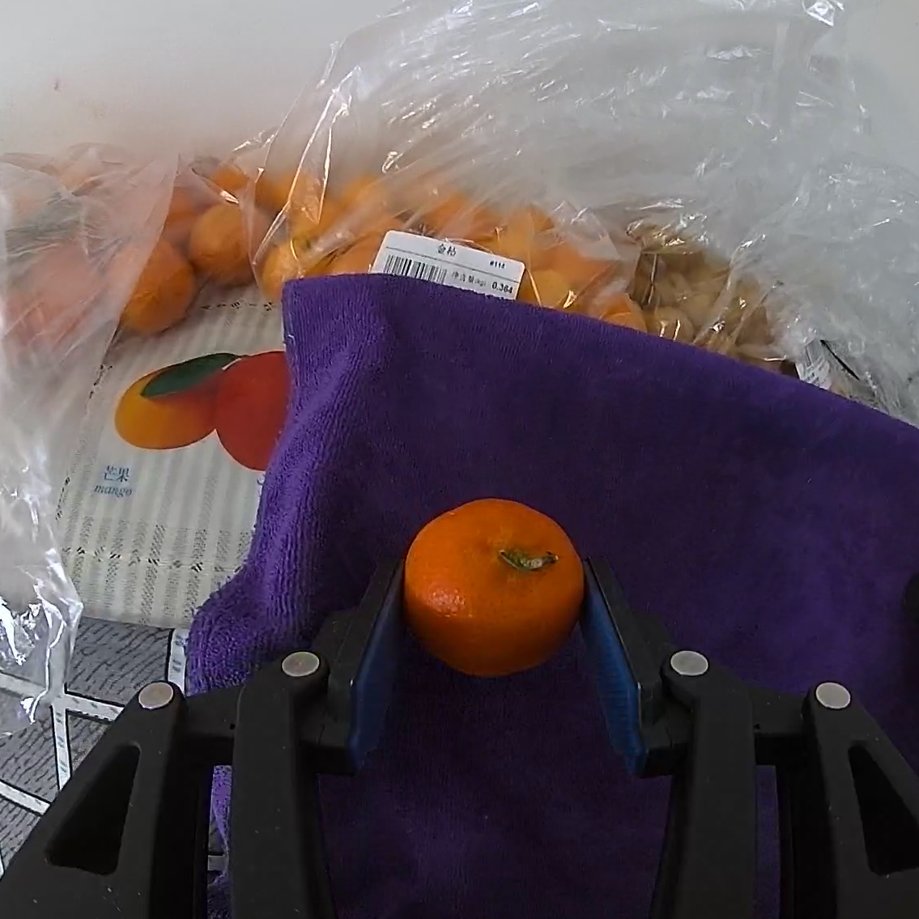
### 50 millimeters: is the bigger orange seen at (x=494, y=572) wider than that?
No.

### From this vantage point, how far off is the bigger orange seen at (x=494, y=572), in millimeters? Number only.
100

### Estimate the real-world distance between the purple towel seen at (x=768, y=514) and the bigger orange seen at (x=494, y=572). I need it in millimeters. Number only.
134

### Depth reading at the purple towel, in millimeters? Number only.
177

